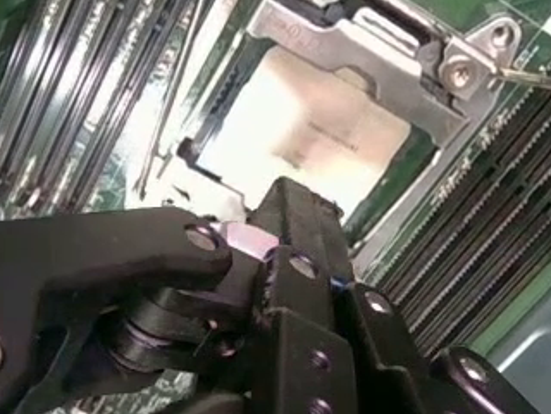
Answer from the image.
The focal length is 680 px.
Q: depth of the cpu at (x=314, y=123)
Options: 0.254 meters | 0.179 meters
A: 0.179 meters
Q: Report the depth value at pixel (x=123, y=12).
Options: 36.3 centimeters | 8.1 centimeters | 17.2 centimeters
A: 17.2 centimeters
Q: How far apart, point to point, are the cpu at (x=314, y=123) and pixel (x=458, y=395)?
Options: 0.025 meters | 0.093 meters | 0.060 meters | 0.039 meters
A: 0.093 meters
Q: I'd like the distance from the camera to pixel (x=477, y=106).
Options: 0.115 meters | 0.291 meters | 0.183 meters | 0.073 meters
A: 0.183 meters
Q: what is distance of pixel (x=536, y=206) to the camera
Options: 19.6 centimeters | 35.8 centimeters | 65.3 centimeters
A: 19.6 centimeters
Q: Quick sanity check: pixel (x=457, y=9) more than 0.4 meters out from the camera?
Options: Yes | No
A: No
